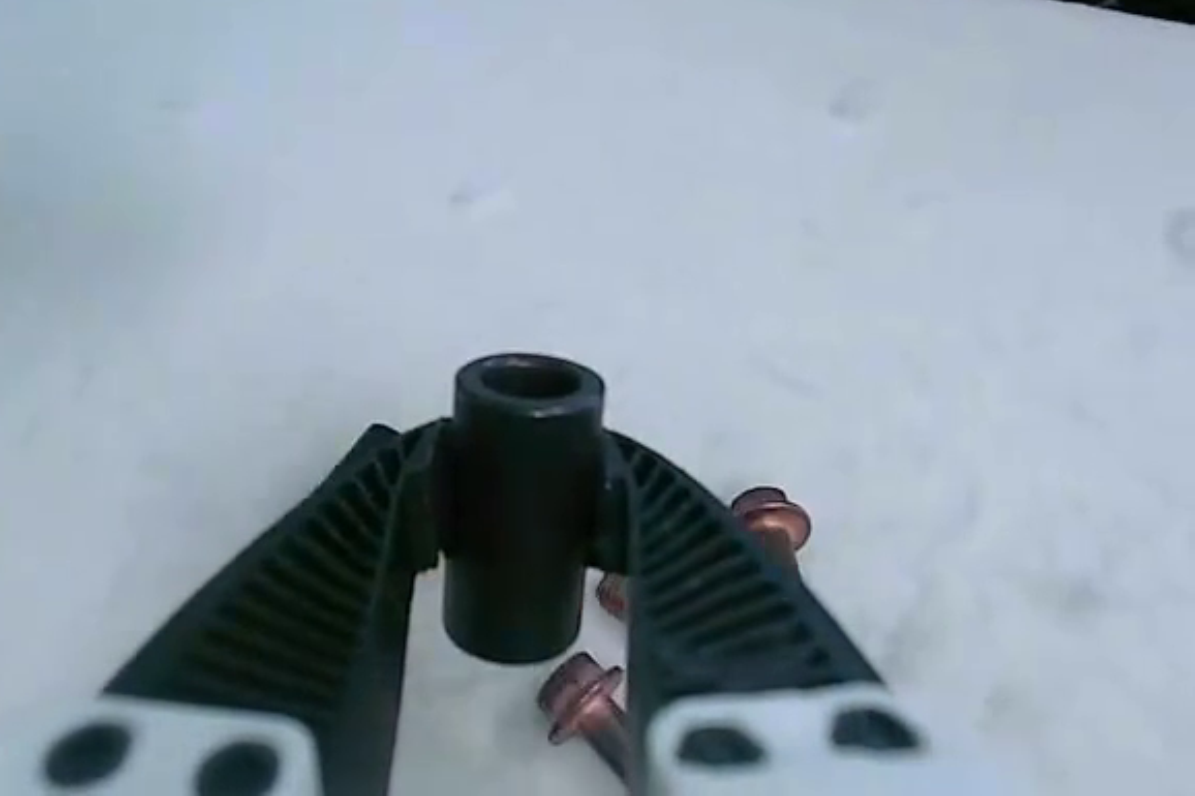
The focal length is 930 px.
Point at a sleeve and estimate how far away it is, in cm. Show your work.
Location: (524, 497)
Endpoints: (486, 658), (548, 356)
Size in pixels = √((548 - 486)² + (658 - 356)²) = 308 px
Real size ≈ 4.1 cm
Depth = focal length × real size / size in pixels = 930 × 4.1 / 308 = 12.4 cm
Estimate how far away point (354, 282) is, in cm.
29.4
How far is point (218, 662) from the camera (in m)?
0.08
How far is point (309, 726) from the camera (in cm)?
7.7
